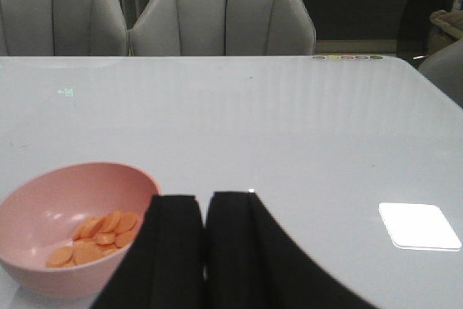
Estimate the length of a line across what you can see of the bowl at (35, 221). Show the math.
Real size: about 12.5 cm
Edge pixels: (27, 288), (97, 162)
Size in the image = sqrt((97 - 27)^2 + (288 - 162)^2) = 144 px
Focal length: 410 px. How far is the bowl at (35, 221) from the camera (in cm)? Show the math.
Depth = focal length * real size / size in the image = 410 * 12.5 / 144 = 35.6 cm
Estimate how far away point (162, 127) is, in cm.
58.4
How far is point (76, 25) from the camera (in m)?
1.172
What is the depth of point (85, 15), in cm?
115.6
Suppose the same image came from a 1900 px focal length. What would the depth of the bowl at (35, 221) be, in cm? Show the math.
Depth = focal length * real size / size in the image = 1900 * 12.5 / 144 = 164.9 cm
